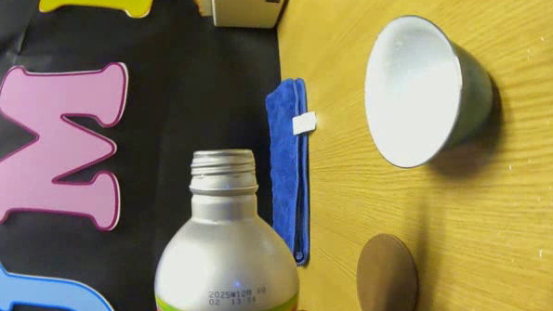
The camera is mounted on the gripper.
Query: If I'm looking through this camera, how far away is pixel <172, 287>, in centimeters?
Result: around 8.9 centimeters
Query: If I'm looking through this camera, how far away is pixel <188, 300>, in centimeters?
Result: around 8.5 centimeters
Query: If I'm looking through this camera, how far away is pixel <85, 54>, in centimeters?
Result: around 45.6 centimeters
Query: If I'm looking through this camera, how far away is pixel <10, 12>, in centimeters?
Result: around 40.2 centimeters
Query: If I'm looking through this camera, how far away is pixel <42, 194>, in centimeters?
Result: around 37.4 centimeters
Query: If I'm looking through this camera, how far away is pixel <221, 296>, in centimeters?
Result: around 8.5 centimeters
